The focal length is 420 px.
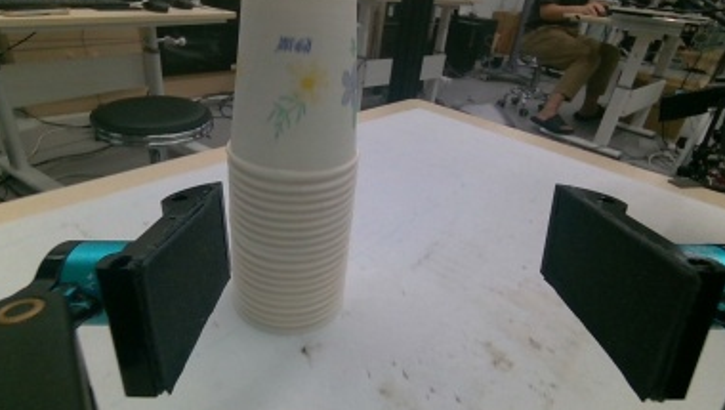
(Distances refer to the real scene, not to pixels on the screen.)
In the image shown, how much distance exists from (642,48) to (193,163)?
2.591 m

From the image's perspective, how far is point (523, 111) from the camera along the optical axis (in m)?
3.051

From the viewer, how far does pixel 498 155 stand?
22.16 inches

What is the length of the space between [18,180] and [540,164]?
1786 millimetres

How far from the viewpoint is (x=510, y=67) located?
13.217ft

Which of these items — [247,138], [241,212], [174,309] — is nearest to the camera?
[174,309]

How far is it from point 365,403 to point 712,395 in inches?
8.16

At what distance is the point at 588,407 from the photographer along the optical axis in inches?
9.13

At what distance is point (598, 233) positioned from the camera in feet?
0.287

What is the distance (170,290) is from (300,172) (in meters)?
0.131

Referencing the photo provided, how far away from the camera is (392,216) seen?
0.385 m

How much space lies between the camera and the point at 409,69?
146.3 cm

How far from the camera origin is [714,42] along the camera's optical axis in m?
1.293

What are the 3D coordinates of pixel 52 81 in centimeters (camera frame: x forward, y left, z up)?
(147.1, 114.0, 45.6)

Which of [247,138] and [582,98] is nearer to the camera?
[247,138]

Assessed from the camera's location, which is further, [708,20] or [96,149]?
[96,149]

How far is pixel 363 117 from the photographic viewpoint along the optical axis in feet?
2.161

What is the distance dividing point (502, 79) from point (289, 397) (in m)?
4.154

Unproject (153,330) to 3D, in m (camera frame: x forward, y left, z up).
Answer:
(0.068, 0.035, -0.021)

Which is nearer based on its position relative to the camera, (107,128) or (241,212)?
(241,212)

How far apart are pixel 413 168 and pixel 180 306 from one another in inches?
16.51

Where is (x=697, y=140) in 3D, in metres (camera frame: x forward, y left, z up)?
(1.550, -1.230, 0.239)

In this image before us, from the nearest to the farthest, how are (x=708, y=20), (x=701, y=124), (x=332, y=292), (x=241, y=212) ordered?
(x=241, y=212) → (x=332, y=292) → (x=708, y=20) → (x=701, y=124)
